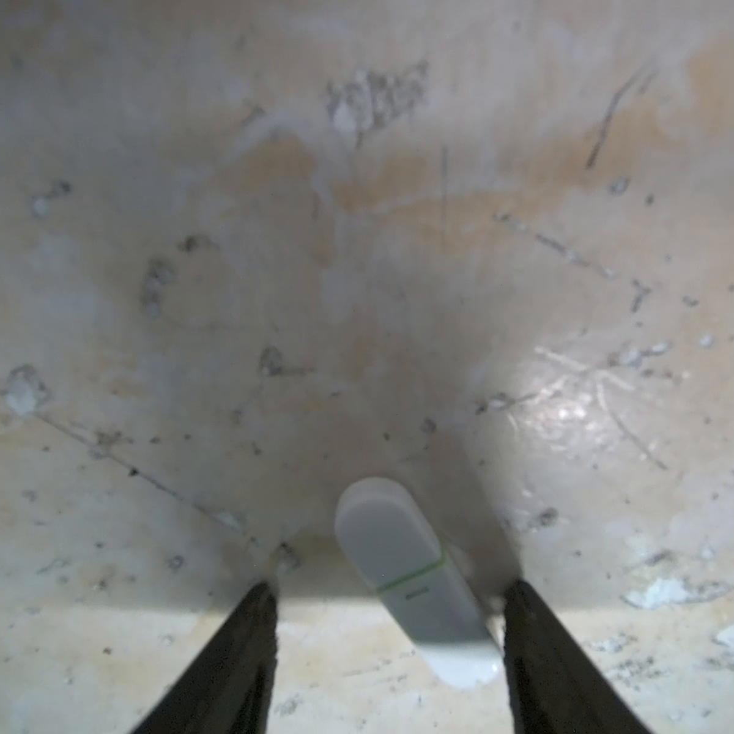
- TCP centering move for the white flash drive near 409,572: 0.1 centimetres right, then 1.6 centimetres up
